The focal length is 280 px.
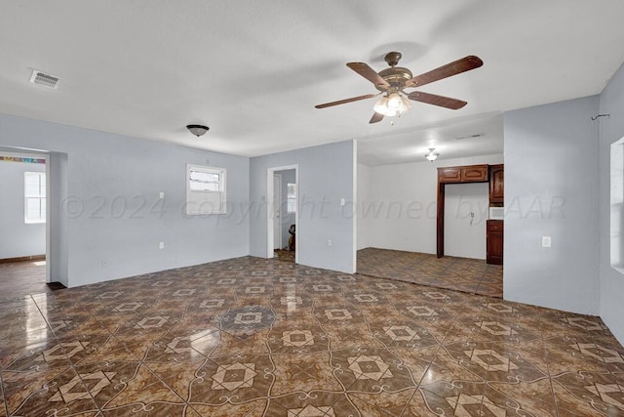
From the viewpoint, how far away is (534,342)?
2590mm

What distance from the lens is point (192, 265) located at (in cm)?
595

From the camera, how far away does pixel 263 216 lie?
680cm

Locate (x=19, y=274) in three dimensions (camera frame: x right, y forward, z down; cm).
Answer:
(-540, 519, 123)

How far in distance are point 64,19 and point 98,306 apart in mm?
3178

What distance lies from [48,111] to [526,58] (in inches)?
216

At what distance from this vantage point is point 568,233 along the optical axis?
3330 mm

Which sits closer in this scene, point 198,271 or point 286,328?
point 286,328

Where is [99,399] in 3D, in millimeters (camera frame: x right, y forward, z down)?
(-1381, 1825, 1244)

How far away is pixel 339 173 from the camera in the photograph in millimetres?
5430

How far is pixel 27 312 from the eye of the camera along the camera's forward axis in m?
3.34

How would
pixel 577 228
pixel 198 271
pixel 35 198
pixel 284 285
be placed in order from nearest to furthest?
pixel 577 228, pixel 284 285, pixel 198 271, pixel 35 198

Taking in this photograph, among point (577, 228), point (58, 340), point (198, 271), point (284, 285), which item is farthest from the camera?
point (198, 271)

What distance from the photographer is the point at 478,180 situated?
21.2ft

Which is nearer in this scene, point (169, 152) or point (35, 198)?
point (169, 152)

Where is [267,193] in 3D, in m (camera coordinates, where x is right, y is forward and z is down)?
(-1.06, 6.71, -0.35)

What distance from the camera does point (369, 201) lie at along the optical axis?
863 cm

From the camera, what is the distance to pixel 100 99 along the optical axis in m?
3.27

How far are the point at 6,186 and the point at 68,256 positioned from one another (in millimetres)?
3793

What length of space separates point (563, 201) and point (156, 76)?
15.5ft

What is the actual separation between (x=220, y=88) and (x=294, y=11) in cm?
145

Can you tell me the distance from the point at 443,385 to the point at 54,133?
5839 millimetres

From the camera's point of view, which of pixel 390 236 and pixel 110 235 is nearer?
pixel 110 235
